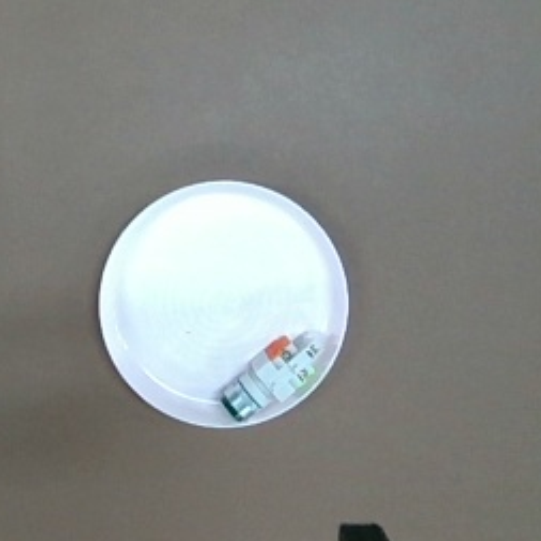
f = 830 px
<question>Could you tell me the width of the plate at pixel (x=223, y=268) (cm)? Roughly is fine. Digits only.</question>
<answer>18</answer>
